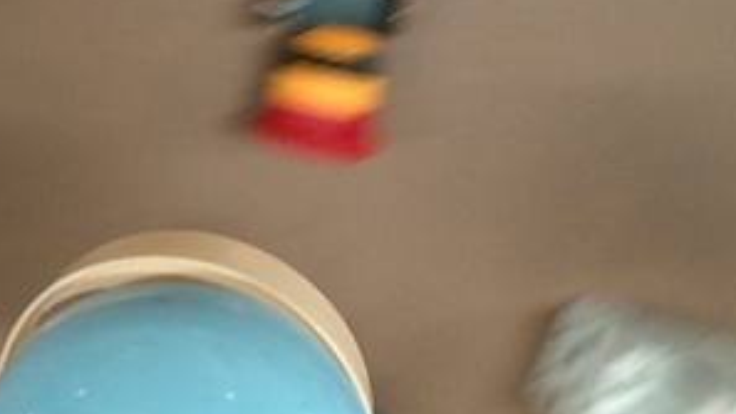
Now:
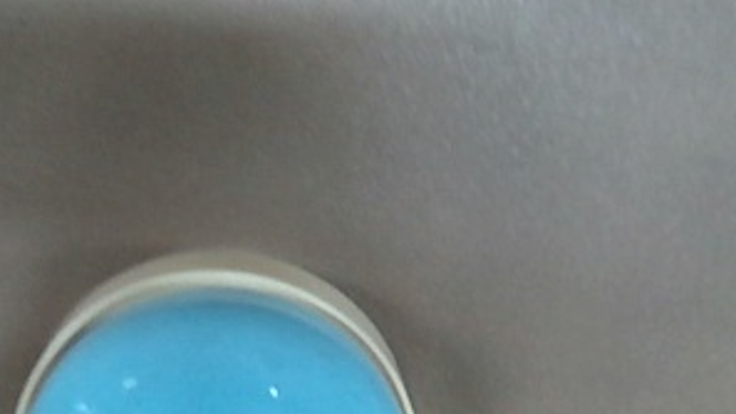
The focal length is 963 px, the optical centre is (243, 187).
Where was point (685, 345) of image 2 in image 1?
out of view
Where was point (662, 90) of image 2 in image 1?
out of view
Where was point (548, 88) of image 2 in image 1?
out of view
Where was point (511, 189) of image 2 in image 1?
out of view
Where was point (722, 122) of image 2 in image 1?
out of view
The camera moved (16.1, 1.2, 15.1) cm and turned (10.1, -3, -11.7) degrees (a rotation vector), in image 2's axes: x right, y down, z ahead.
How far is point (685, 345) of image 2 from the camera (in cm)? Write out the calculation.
Same point in image 1: out of view, so can't triangulate
Depth by eye ≈ 15.4 cm
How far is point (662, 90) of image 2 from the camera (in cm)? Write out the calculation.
Same point in image 1: out of view, so can't triangulate
Depth by eye ≈ 14.8 cm
